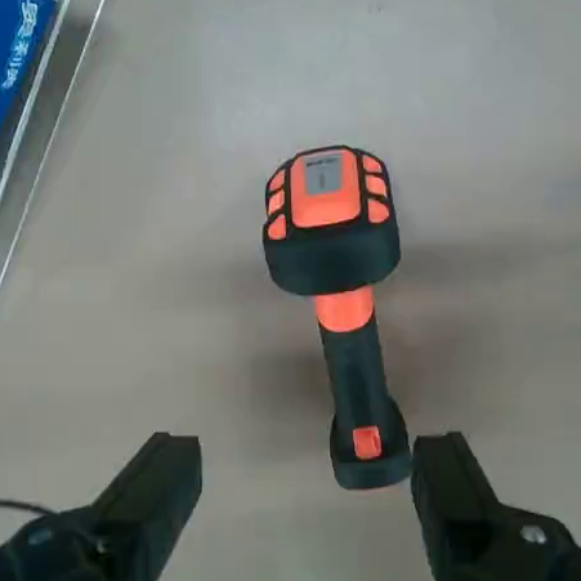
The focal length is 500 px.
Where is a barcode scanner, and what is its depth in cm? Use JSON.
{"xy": [330, 229], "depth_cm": 23.7}
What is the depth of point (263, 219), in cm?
32.1
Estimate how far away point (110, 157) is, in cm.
31.1
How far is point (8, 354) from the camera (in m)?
0.34
